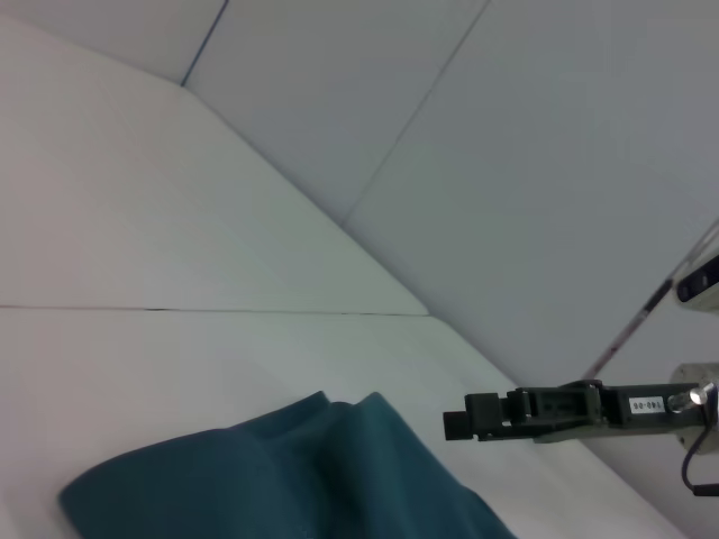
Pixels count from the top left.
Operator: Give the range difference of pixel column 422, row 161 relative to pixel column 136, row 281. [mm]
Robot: about 411 mm
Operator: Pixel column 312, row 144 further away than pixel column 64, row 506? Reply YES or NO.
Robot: YES
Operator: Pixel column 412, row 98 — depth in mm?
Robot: about 919 mm
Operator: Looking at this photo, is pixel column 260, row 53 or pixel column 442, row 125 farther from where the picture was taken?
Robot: pixel column 260, row 53
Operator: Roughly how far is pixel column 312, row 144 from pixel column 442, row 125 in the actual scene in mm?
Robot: about 203 mm
